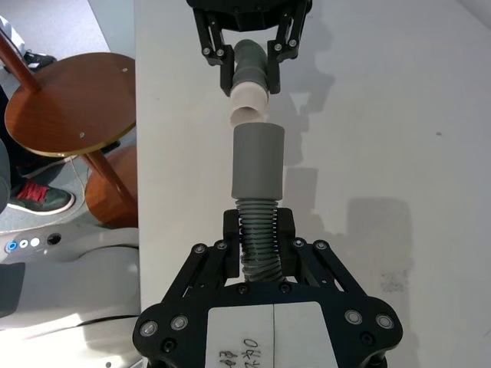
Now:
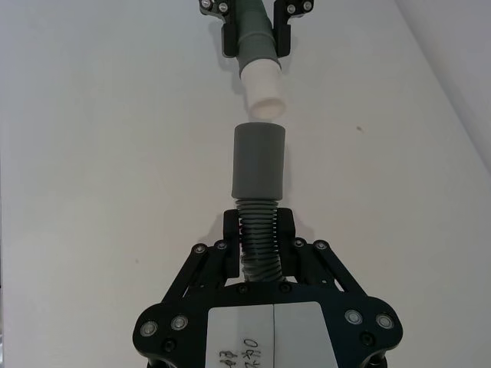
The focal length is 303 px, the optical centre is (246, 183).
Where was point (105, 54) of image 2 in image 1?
[202, 112]
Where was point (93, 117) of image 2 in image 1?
[196, 157]
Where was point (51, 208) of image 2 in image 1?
[171, 223]
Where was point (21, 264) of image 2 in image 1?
[153, 263]
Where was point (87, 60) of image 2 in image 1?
[190, 118]
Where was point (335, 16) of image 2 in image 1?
[391, 42]
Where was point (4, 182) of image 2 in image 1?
[142, 208]
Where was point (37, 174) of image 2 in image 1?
[162, 201]
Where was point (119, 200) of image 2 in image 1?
[218, 214]
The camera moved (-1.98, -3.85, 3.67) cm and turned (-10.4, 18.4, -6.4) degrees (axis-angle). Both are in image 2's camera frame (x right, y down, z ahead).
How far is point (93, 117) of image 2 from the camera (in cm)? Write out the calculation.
Same point in image 1: (196, 157)
Lens distortion: small
Corrected for the turn = (196, 157) rotated by (10.4, -18.4, 6.4) degrees = (90, 81)
Disparity in y = 81 - 117 = -36 px
Pixels from centre = 81 - 183 = -102 px
Depth = (focal length * move down - pixels from centre * move ahead) / disparity = (303 * (-3.85) - (-102) * 3.67) / (-36) = (-1166.55 - (-374.34)) / (-36) = -792.21 / (-36) = 22.0 cm
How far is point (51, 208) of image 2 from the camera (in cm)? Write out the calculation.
Same point in image 1: (171, 223)
Lens distortion: small
Corrected for the turn = (171, 223) rotated by (10.4, -18.4, 6.4) degrees = (54, 153)
Disparity in y = 153 - 208 = -55 px
Pixels from centre = 153 - 183 = -30 px
Depth = (focal length * move down - pixels from centre * move ahead) / disparity = (303 * (-3.85) - (-30) * 3.67) / (-55) = (-1166.55 - (-110.1)) / (-55) = -1056.45 / (-55) = 19.2 cm
